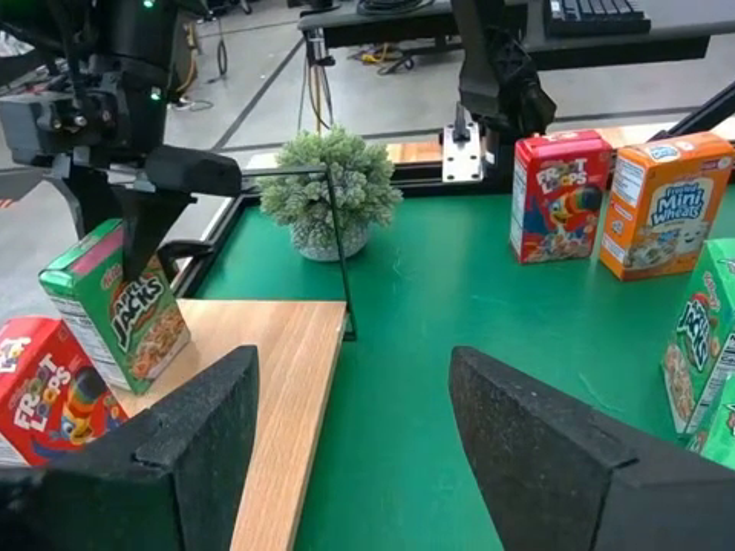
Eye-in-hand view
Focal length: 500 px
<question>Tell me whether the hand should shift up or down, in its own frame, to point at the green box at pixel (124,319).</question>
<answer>down</answer>
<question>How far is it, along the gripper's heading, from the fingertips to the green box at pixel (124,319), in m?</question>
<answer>0.247 m</answer>
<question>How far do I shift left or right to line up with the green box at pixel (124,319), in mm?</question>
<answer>152 mm left</answer>
